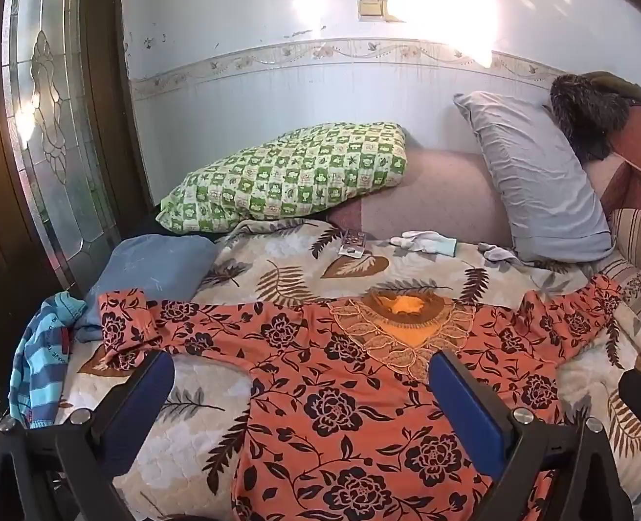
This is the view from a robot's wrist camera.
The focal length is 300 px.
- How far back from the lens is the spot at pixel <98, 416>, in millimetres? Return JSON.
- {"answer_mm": 59}
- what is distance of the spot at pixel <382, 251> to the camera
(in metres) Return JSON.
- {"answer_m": 0.75}
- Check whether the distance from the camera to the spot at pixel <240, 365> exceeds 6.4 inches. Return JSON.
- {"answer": true}
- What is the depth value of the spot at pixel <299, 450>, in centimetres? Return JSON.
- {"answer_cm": 31}
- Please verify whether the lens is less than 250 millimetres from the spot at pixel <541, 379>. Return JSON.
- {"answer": false}
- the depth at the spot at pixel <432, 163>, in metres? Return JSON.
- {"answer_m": 0.80}
